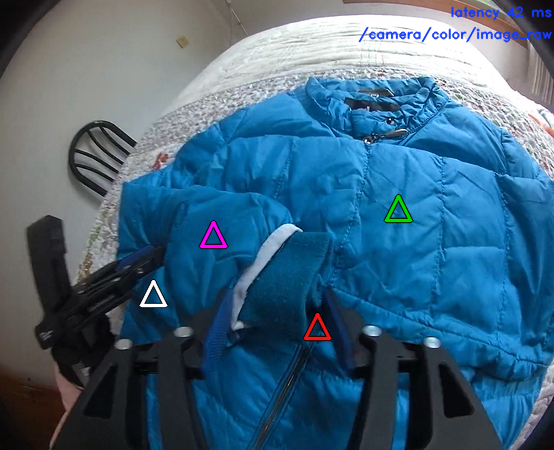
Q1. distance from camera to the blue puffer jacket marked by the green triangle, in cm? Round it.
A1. 13 centimetres

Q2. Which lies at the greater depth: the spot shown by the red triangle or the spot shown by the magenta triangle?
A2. The spot shown by the magenta triangle

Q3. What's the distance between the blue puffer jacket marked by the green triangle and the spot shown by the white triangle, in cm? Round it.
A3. 21 centimetres

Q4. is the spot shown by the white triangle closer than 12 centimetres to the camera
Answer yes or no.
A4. No

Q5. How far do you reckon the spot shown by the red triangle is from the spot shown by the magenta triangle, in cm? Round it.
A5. 9 centimetres

